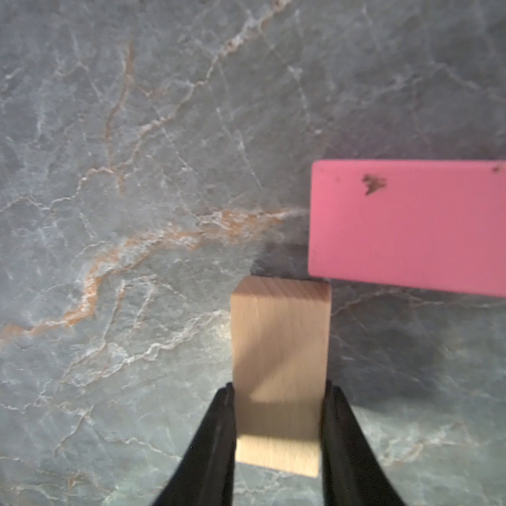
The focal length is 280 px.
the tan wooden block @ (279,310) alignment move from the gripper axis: right by 0 centimetres and up by 4 centimetres
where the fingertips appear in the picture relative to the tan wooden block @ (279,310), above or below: below
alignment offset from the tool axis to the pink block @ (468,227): right by 4 centimetres and up by 6 centimetres
